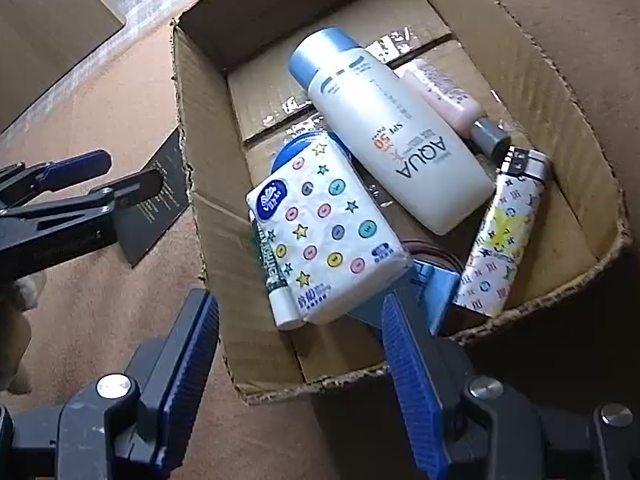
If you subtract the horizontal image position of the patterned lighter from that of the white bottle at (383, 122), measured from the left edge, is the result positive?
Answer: no
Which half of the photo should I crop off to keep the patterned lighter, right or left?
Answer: left
